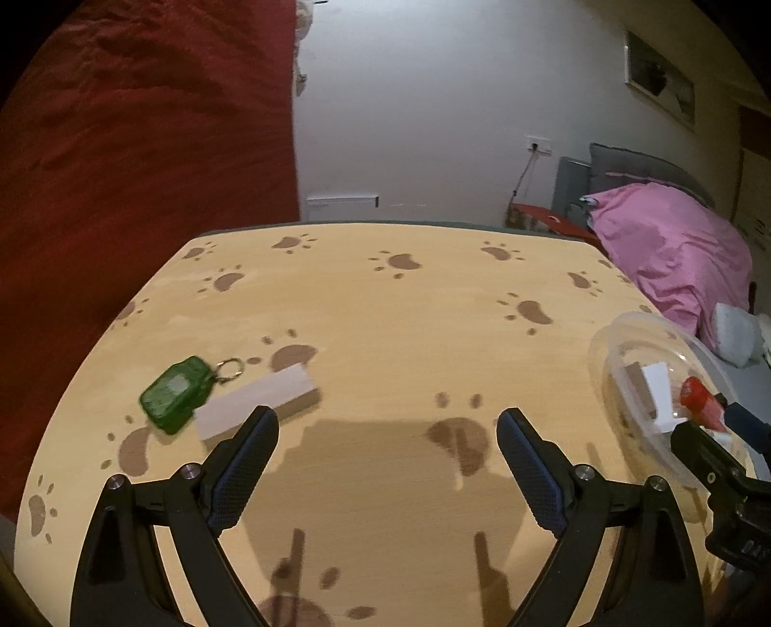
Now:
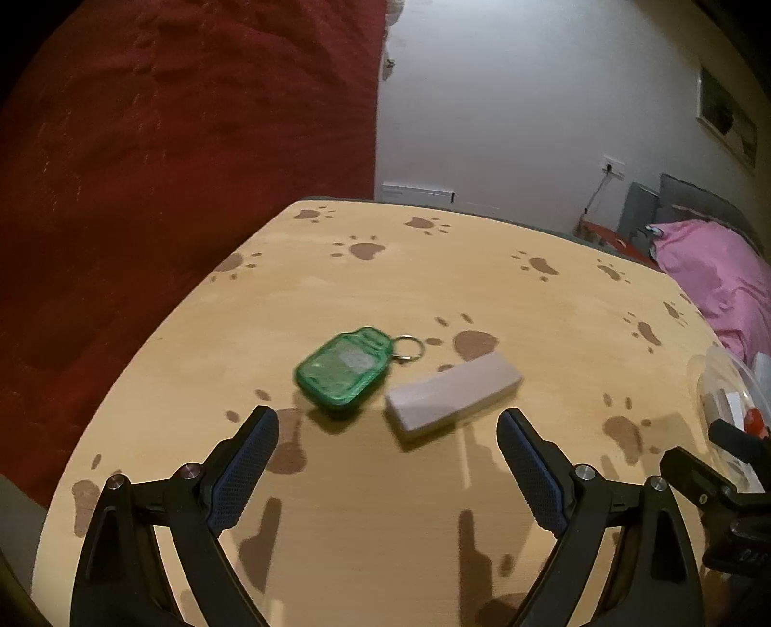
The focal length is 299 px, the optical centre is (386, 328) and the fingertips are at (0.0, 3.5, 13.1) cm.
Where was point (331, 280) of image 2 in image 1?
[191, 315]
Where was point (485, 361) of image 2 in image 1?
[282, 375]
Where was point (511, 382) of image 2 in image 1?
[303, 393]
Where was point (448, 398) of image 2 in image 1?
[236, 412]
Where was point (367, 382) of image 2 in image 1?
[179, 402]
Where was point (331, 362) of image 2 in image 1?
[161, 389]
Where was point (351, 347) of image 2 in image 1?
[177, 375]
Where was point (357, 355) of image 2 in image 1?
[179, 380]
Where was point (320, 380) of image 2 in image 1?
[152, 404]
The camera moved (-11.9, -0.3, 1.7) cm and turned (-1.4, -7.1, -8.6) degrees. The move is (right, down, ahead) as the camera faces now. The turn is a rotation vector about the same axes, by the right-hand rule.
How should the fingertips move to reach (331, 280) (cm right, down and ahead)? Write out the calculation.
In image 1: (191, 315)
Lens distortion: too large to triangulate
Estimated depth ≈ 28.0 cm
Right of the camera ≈ -5.3 cm
Down from the camera ≈ -4.6 cm
Offset = (right, down, depth) − fingertips = (-5.3, -4.6, 28.0) − (0.0, 3.5, 13.1) = (-5.3, -8.1, 14.9) cm
Between the fingers? no
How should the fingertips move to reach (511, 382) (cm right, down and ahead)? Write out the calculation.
In image 1: (303, 393)
Lens distortion: too large to triangulate
Estimated depth ≈ 18.0 cm
Right of the camera ≈ 8.2 cm
Down from the camera ≈ 3.6 cm
Offset = (right, down, depth) − fingertips = (8.2, 3.6, 18.0) − (0.0, 3.5, 13.1) = (8.2, 0.1, 4.9) cm
Between the fingers? no
